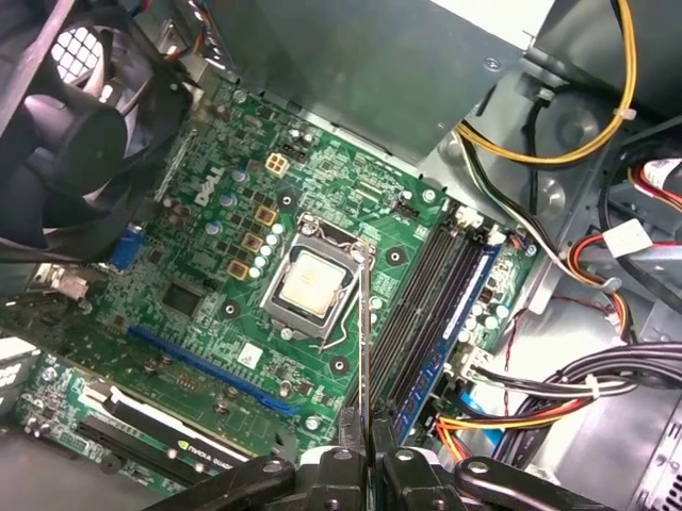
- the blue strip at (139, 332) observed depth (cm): 24.6
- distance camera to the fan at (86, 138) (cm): 15.0
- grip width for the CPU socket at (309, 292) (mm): 47
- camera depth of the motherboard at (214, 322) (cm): 25.8
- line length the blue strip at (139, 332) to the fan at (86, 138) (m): 0.131
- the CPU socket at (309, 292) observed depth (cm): 25.4
